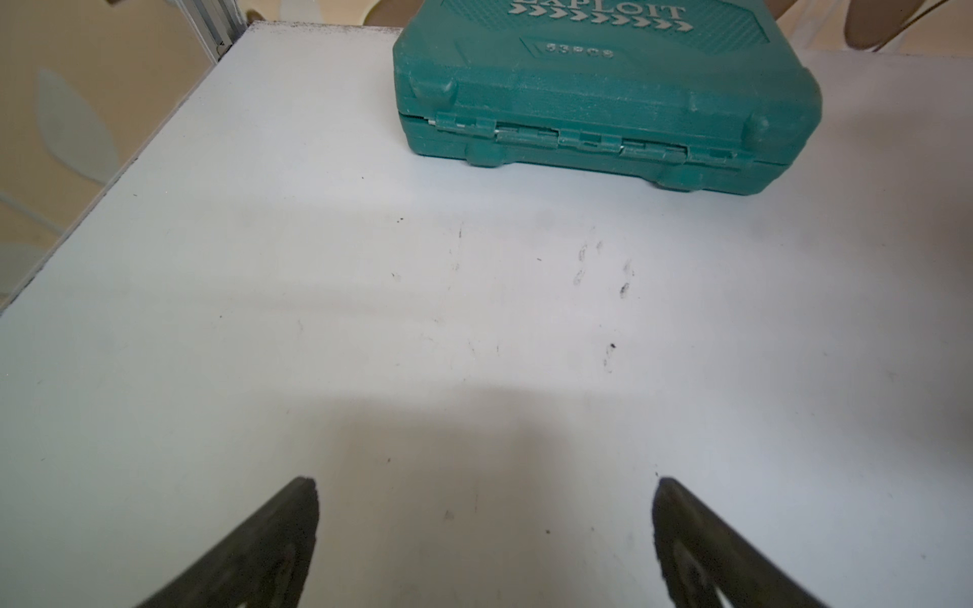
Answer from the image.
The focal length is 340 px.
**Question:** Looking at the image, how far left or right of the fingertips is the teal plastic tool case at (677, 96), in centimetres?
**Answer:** 10 centimetres to the right

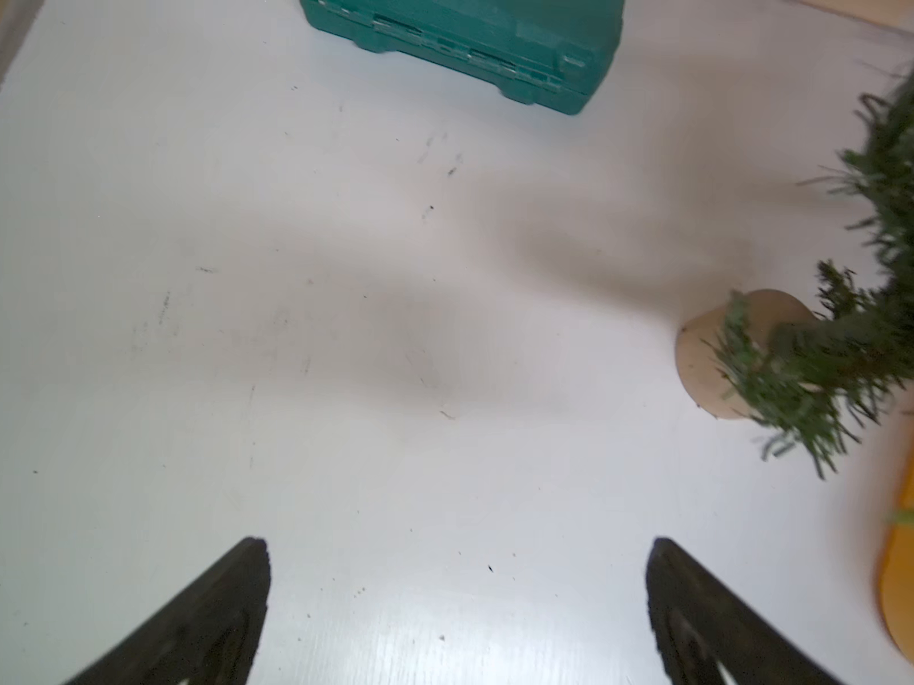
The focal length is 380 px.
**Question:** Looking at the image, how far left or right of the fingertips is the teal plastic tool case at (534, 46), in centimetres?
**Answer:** 5 centimetres to the right

